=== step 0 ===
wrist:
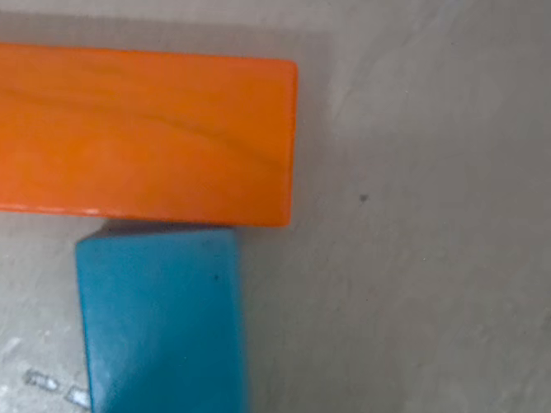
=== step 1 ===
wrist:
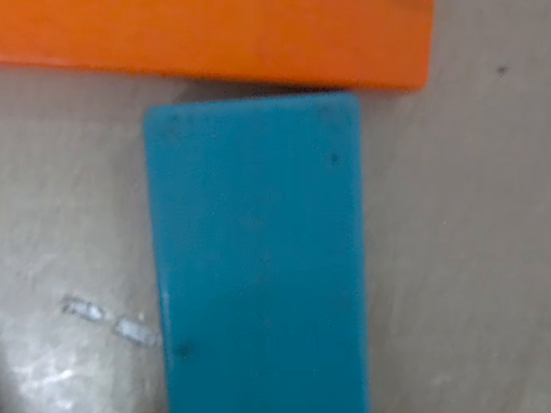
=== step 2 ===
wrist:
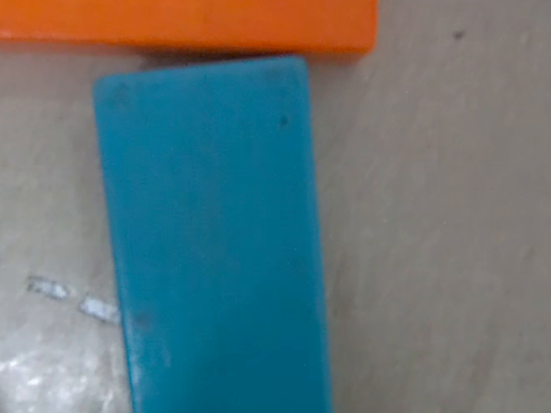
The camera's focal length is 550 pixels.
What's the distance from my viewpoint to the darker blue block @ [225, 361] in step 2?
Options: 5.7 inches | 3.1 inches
3.1 inches
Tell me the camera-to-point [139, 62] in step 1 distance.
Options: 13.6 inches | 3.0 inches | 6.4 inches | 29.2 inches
3.0 inches
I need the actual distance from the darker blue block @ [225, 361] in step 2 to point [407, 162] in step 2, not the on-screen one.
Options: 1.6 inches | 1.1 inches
1.6 inches
